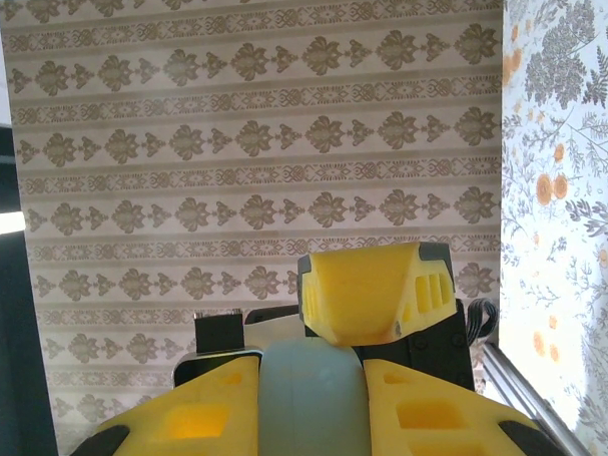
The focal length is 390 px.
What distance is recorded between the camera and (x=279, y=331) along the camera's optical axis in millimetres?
187

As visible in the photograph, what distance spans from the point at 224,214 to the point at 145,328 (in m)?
0.305

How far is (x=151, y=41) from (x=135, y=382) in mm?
710

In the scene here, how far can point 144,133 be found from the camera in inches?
30.66

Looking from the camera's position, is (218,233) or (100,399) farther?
(100,399)

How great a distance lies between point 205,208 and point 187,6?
0.385 meters

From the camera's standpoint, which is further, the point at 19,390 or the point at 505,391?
the point at 19,390

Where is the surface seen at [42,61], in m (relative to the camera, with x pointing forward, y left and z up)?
(0.790, 0.529, 0.337)

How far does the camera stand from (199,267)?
2.623 ft

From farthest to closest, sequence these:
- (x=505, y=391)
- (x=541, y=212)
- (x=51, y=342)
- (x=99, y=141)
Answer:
(x=51, y=342) > (x=99, y=141) > (x=505, y=391) > (x=541, y=212)

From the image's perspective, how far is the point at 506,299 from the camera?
2.033 feet

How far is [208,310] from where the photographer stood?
31.88 inches

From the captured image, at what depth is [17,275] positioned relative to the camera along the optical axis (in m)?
2.374

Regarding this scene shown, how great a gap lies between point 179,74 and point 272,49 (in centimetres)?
18.8

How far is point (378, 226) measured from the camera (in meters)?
0.744

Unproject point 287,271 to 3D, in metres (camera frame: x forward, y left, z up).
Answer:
(0.777, 0.031, -0.085)

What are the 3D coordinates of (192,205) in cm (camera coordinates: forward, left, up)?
(78.5, 22.2, 4.4)

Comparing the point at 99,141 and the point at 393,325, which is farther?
the point at 99,141

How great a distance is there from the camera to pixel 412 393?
72mm

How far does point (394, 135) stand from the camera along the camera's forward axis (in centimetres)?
71.9

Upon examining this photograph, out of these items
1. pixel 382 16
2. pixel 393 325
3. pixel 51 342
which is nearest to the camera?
pixel 393 325

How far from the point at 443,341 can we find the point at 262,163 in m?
0.631

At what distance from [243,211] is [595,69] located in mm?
580
